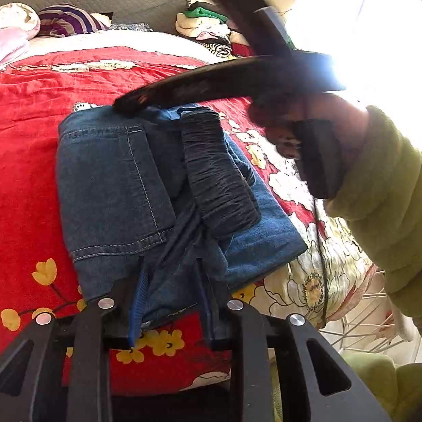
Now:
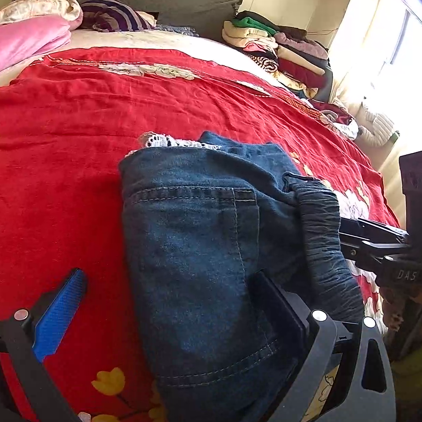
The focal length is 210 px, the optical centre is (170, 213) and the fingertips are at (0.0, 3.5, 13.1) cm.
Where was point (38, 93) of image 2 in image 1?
[3, 94]
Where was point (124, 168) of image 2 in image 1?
[60, 128]
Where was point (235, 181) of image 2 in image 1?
[130, 121]
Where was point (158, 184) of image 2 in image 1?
[76, 129]
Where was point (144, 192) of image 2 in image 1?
[67, 135]
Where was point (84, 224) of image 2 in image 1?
[34, 169]
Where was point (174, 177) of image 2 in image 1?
[87, 123]
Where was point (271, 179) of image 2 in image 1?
[158, 114]
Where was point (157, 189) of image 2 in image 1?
[75, 131]
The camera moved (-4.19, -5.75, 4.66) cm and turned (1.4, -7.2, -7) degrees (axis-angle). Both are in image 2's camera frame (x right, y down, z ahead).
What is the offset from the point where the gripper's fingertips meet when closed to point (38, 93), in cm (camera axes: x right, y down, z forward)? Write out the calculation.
In image 1: (3, 94)
Lens distortion: too large to triangulate
Depth ~ 19.6 cm
Right of the camera ~ -17.0 cm
Down from the camera ~ -15.5 cm
Offset = (right, down, depth) - fingertips = (-17.0, -15.5, 19.6) - (0.0, 3.5, 13.1) = (-17.0, -19.0, 6.5) cm
If I closed now, would that point be between the fingertips? no
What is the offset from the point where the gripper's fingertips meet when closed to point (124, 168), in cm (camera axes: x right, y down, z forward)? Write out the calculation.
In image 1: (60, 128)
Lens distortion: too large to triangulate
Depth ~ 13.4 cm
Right of the camera ~ -3.1 cm
Down from the camera ~ -3.0 cm
Offset = (right, down, depth) - fingertips = (-3.1, -3.0, 13.4) - (0.0, 3.5, 13.1) = (-3.1, -6.5, 0.3) cm
If I closed now, would that point be between the fingertips? no
